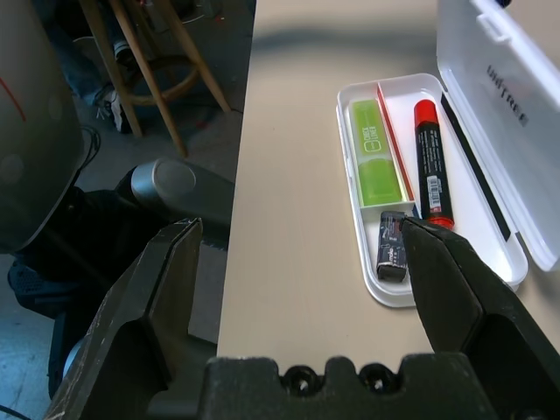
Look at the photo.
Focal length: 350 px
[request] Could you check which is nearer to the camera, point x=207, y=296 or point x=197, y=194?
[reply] point x=197, y=194
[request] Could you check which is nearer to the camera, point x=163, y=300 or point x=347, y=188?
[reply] point x=163, y=300
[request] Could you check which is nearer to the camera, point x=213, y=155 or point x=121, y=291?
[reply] point x=121, y=291
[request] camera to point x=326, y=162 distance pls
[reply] 10.5 in
